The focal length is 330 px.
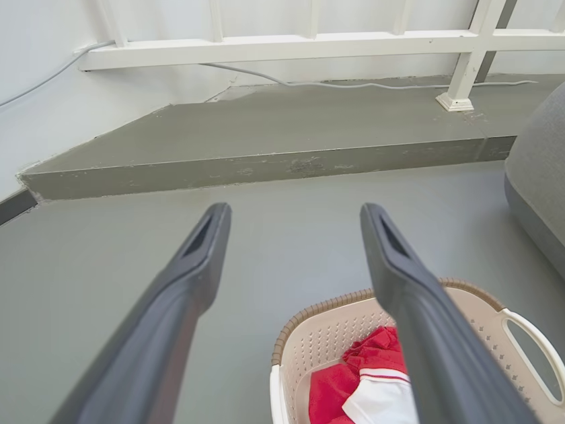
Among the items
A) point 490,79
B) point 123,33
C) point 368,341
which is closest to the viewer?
point 368,341

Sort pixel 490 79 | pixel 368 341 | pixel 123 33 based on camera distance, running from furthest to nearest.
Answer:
pixel 490 79 → pixel 123 33 → pixel 368 341

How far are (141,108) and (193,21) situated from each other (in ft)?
0.78

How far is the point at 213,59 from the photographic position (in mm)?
634

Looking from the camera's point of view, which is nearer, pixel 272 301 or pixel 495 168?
pixel 272 301

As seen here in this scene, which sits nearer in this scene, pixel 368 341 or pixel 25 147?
pixel 368 341

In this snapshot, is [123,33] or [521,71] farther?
[521,71]

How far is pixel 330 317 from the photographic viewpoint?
393mm

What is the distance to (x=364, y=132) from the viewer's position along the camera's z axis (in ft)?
2.39

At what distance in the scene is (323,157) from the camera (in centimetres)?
69.0

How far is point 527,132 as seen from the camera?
52.6 cm

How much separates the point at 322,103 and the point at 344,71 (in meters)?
0.17

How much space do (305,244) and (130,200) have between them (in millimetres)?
373

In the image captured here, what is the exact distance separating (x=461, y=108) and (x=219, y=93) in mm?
633

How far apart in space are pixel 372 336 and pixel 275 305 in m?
0.16

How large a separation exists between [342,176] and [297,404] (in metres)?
0.47

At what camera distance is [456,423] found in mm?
52

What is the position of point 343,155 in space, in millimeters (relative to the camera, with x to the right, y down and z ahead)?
(129, -121, 695)

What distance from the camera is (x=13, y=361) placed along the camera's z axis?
0.46 metres

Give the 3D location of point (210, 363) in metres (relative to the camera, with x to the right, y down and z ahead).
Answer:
(-0.102, 0.212, 0.466)

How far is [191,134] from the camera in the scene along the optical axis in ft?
2.36

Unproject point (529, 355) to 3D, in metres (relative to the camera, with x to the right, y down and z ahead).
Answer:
(0.355, 0.207, 0.468)

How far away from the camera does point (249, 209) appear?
660 mm
